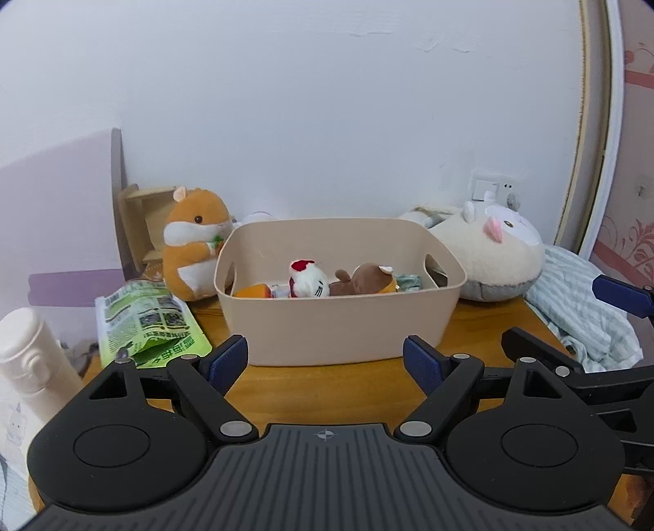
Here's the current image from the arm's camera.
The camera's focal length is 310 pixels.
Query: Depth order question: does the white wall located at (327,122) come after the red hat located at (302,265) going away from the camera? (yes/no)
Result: Yes.
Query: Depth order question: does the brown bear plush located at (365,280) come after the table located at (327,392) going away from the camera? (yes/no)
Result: Yes.
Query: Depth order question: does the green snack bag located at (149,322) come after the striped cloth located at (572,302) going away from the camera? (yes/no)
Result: No.
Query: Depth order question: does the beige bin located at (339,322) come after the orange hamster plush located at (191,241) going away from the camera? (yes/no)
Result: No.
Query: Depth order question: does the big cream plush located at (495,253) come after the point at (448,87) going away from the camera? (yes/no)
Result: No.
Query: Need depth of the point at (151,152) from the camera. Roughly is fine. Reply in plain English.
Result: The depth of the point at (151,152) is 54 centimetres.
